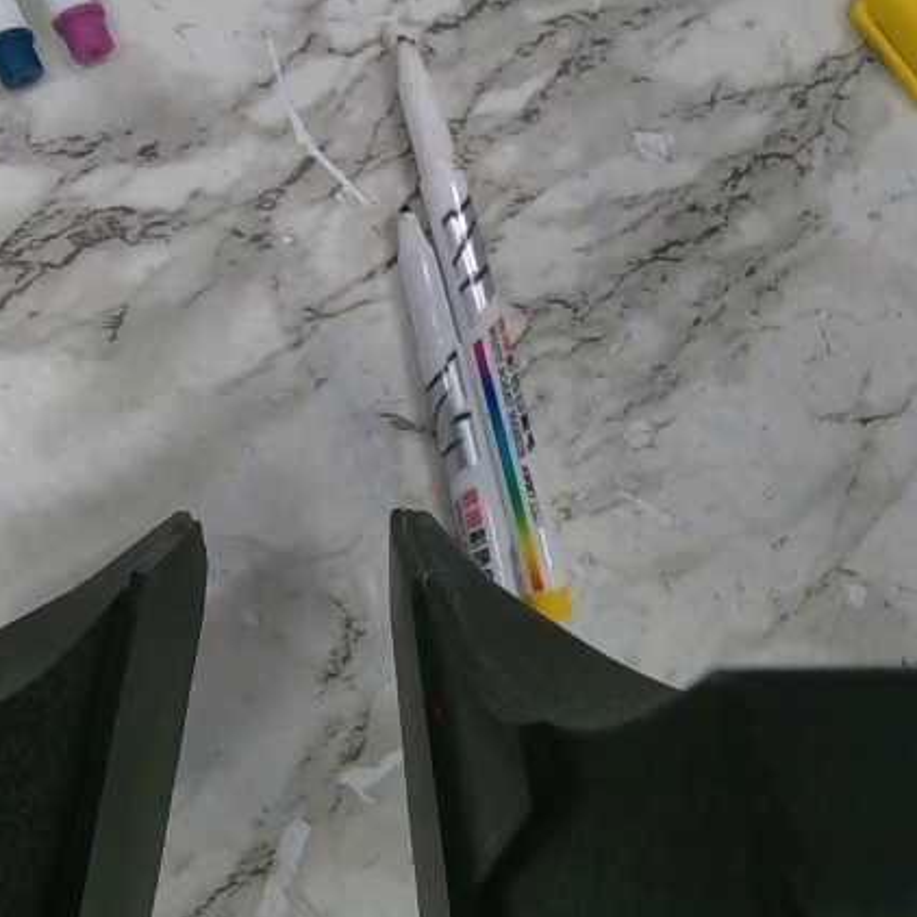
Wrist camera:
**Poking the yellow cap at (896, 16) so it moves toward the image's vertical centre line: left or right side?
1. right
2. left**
1

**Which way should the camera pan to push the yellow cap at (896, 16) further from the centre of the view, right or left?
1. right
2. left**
2

